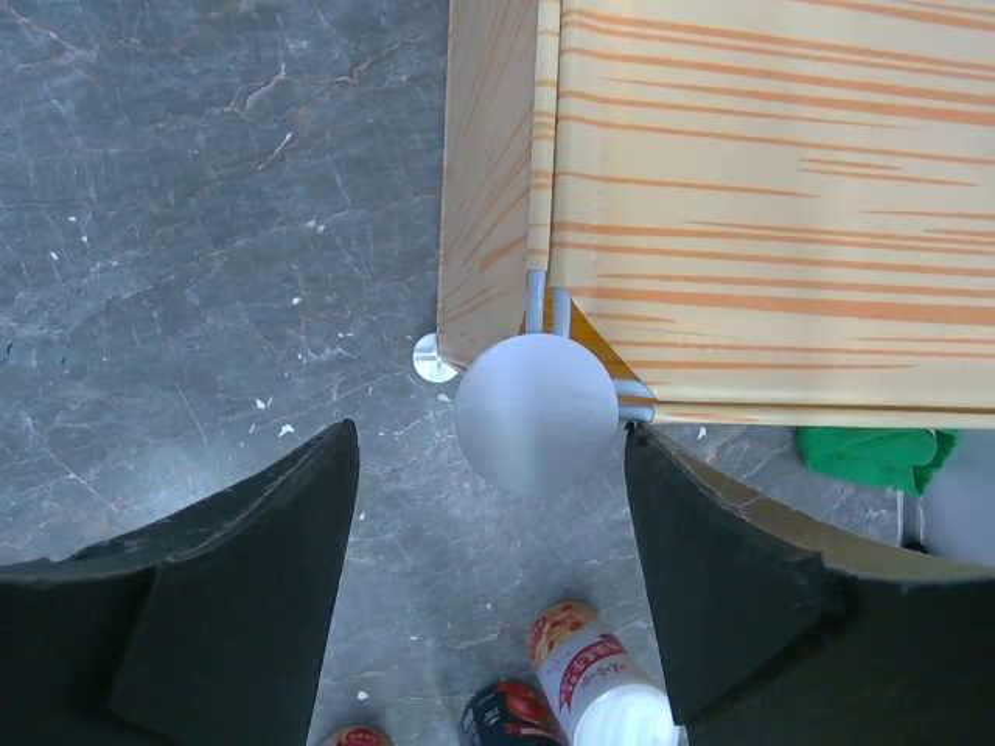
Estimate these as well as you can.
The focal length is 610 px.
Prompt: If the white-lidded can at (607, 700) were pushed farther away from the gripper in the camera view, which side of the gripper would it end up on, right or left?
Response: right

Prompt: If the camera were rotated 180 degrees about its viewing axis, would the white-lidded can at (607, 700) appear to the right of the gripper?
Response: no

